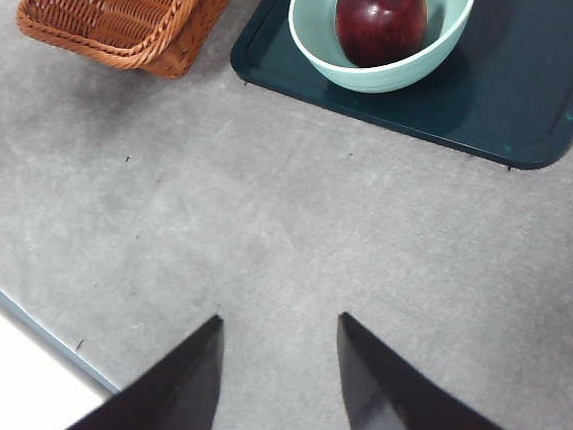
Does pushing the gripper 40 cm ahead make its fingertips overshoot the tray near (508, 99)? (yes/no)
Yes
To back the gripper away from the brown woven wicker basket near (106, 21) along the image's horizontal axis, should it move left or right?
right
Horizontally in the photo, is the path from the red apple-like fruit near (379, 9) to the brown woven wicker basket near (106, 21) to the right or to the left?
left
